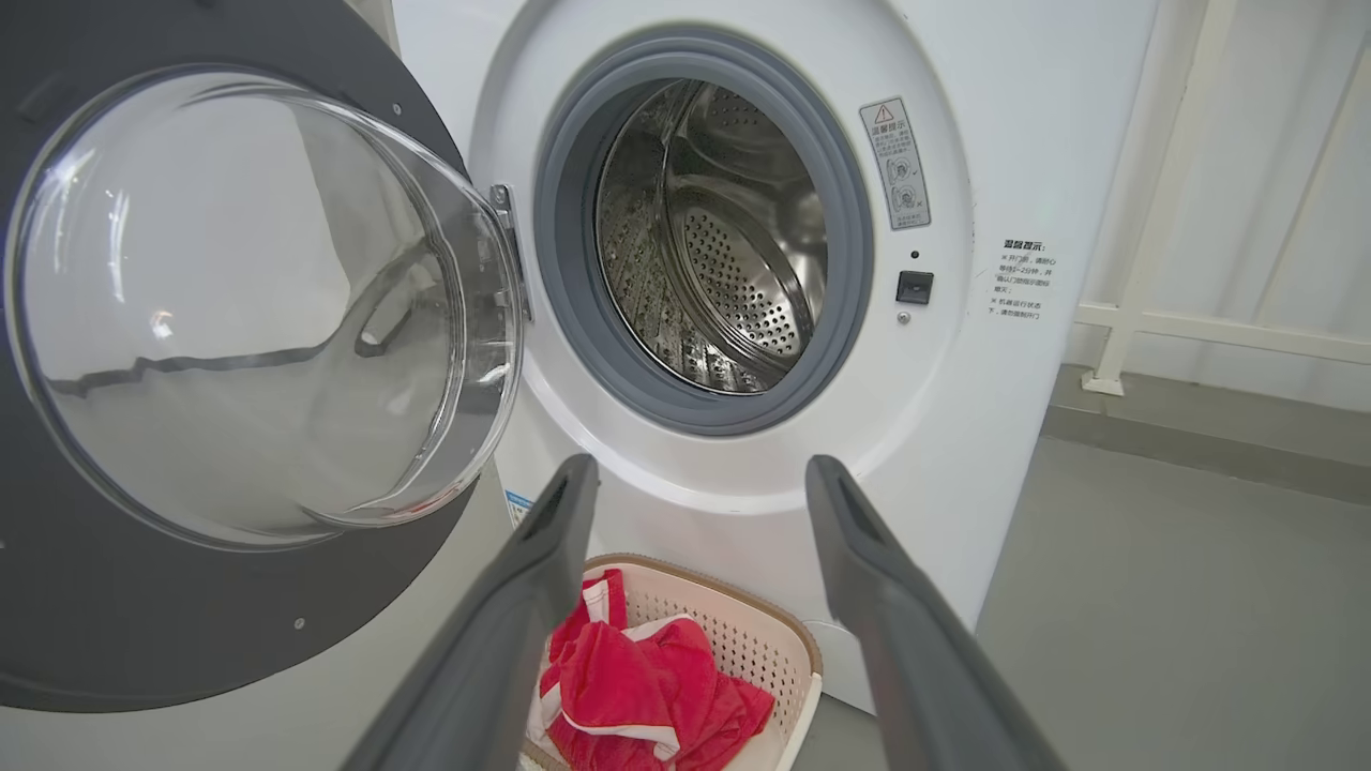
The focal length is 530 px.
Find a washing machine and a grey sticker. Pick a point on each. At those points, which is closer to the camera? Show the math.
Washing machine: pixel (997, 129), depth: about 29.4 cm
Grey sticker: pixel (893, 163), depth: about 34.5 cm
Compare the depths: 29.4 < 34.5
Closer to the camera: washing machine
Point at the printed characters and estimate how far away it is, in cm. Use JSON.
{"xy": [1019, 280], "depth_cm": 31.9}
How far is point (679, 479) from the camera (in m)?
0.578
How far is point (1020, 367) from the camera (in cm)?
34.0
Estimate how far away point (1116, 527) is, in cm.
82.7
